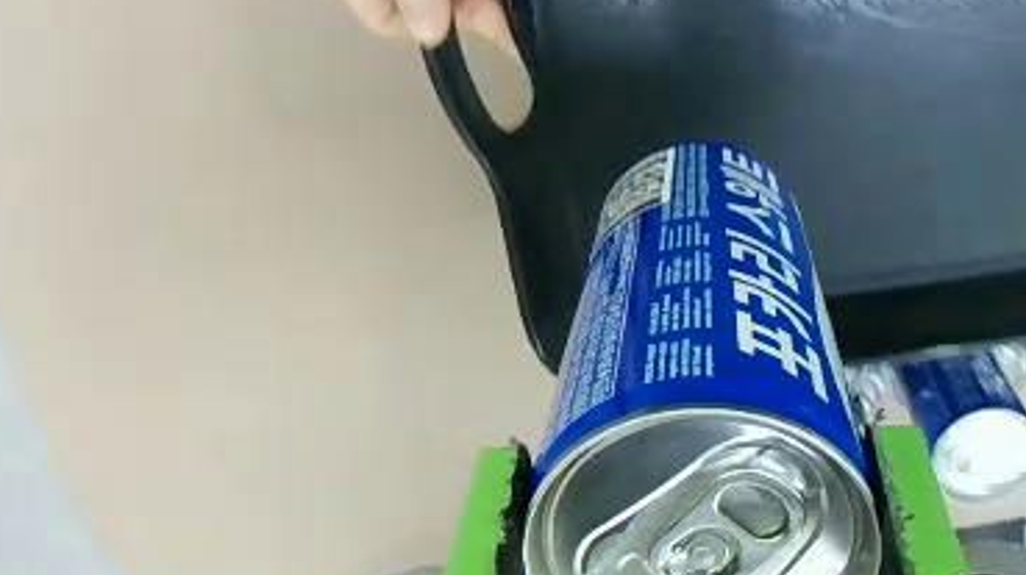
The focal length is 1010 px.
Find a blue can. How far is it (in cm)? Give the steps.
Pixel: (702, 526)
Edges: (554, 413), (849, 413)
Size in the image = 849 − 554 = 295 px
Physical size ≈ 4.1 cm
Distance = focal length × physical size / size in the image = 1010 × 4.1 / 295 = 14.0 cm
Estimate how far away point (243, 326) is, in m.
0.584
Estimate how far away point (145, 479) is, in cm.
63.3
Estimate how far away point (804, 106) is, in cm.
36.5
